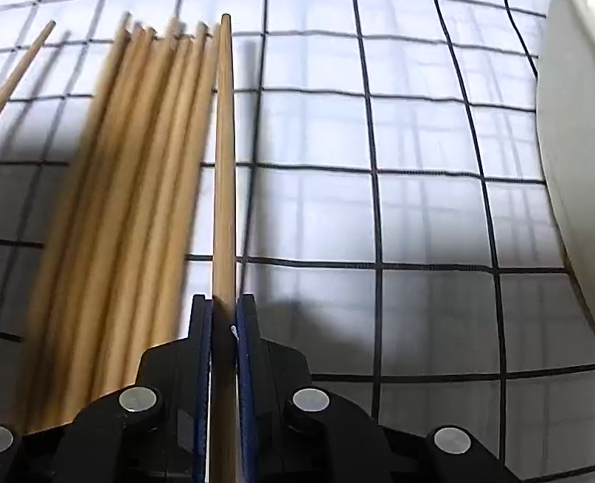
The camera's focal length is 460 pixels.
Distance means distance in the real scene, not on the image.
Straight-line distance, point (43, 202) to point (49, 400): 3.3 inches.
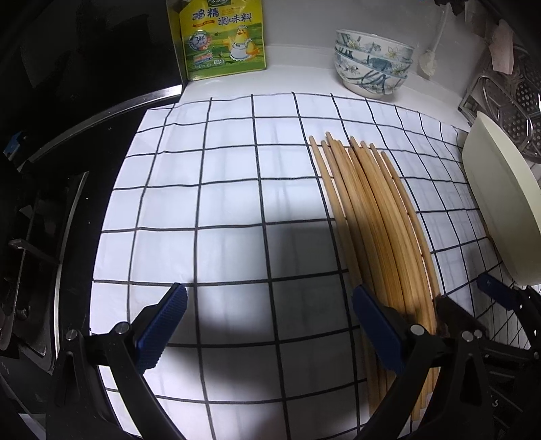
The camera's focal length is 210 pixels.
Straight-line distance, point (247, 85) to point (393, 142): 8.1 inches.
